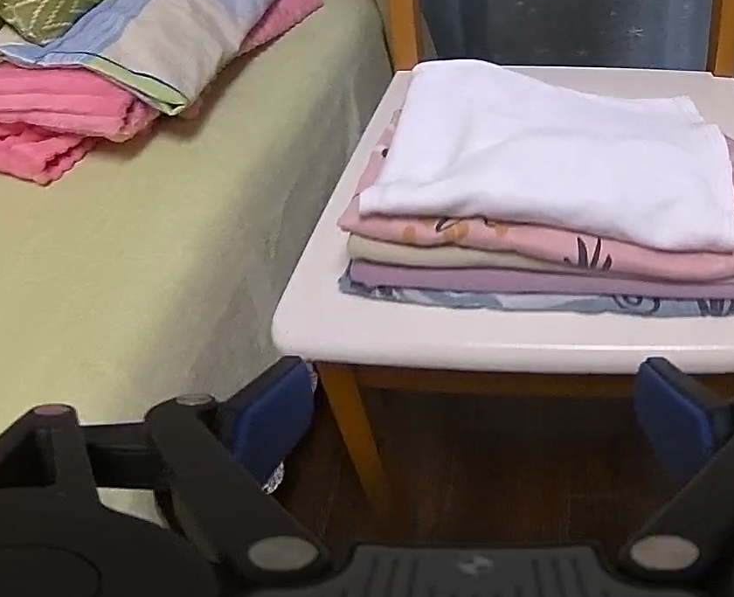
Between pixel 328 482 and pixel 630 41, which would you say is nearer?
pixel 328 482

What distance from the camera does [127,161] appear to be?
0.609m

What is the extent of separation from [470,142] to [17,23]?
574mm

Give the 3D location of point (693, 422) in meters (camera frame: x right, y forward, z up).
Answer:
(0.053, 0.098, -0.022)

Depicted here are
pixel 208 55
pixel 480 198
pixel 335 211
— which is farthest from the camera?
pixel 208 55

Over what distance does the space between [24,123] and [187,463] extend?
2.268 ft

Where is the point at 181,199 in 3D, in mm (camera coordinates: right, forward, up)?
(-170, 569, 85)

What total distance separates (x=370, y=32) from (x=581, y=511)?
27.90 inches

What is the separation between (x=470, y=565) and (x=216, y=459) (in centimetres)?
3.8

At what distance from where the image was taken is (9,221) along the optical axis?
1.866 feet

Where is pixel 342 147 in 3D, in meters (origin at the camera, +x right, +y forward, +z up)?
(-0.032, 0.802, 0.188)

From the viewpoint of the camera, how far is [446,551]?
0.065 meters

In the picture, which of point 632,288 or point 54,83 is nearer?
point 632,288

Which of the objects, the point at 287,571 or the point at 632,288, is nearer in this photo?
the point at 287,571

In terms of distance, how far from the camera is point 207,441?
0.090m

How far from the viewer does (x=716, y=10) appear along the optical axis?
55.1 centimetres

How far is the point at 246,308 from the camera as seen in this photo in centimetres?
60.4

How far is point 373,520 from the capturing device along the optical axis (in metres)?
0.775

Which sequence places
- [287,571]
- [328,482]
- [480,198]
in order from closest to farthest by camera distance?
[287,571] < [480,198] < [328,482]

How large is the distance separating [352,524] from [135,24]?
24.47 inches

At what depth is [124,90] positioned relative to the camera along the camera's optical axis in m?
0.568

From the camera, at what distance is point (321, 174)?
744 millimetres

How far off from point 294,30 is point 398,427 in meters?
0.544
